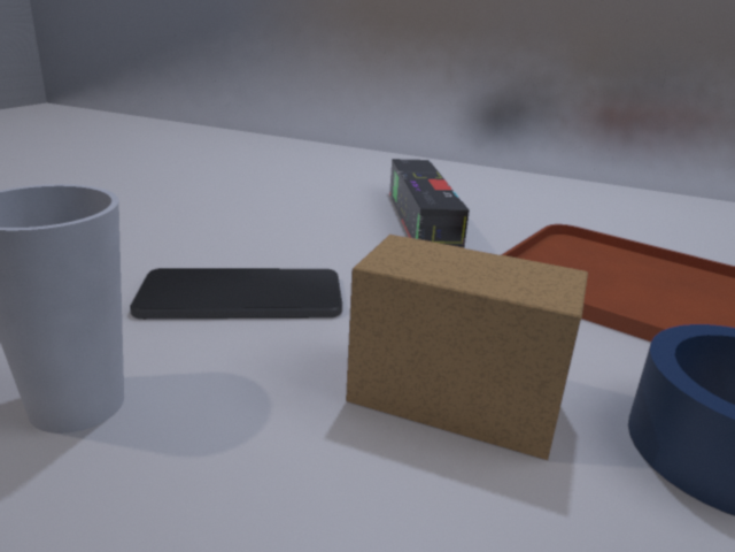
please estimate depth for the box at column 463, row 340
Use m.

0.286

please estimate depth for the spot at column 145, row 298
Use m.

0.410

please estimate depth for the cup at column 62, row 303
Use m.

0.261

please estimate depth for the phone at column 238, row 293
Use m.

0.424

